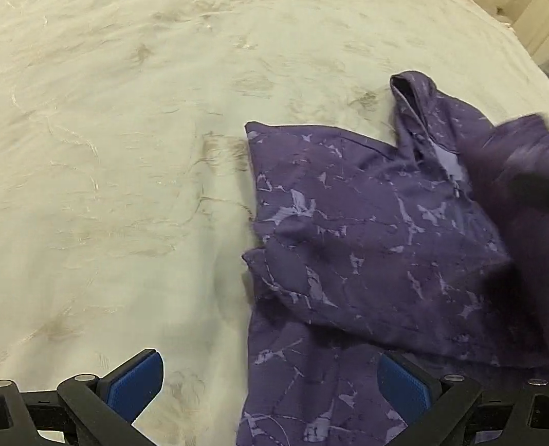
| front-most of the point at (505, 78), the point at (99, 54) | point at (99, 54) |
| more remote of the point at (94, 326) and the point at (387, 237) | point at (387, 237) |
| the point at (502, 303) depth from viewpoint (mm) | 305 |
| camera depth of the point at (297, 343) (mm) | 228 |
| the point at (488, 423) camera distance (mm) | 76 |
